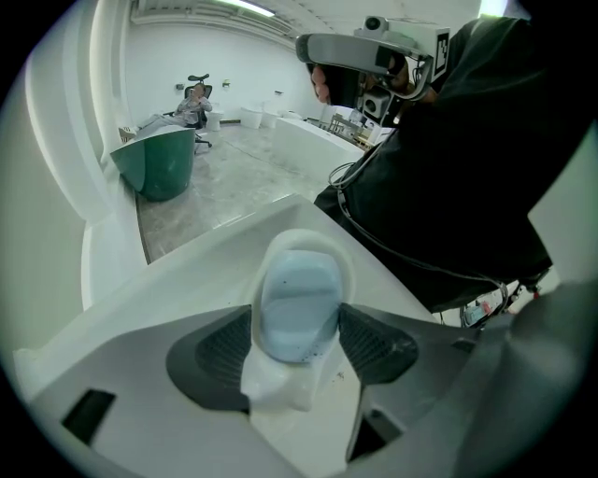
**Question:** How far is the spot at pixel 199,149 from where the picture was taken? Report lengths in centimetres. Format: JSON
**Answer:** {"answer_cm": 160.8}

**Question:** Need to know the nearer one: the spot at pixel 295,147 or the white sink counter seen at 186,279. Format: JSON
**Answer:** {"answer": "white sink counter seen at 186,279"}

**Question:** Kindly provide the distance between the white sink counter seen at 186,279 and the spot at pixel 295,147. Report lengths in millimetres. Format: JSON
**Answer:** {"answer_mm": 2049}

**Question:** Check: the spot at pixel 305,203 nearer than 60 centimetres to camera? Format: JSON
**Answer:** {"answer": true}

